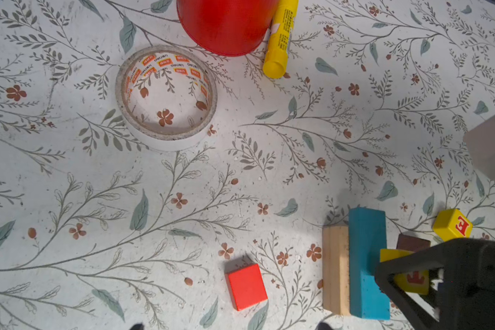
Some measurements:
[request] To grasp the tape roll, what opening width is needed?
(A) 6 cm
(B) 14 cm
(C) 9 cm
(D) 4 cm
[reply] C
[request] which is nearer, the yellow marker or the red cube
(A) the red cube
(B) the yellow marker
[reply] A
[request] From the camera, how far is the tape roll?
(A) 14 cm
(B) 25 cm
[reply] B
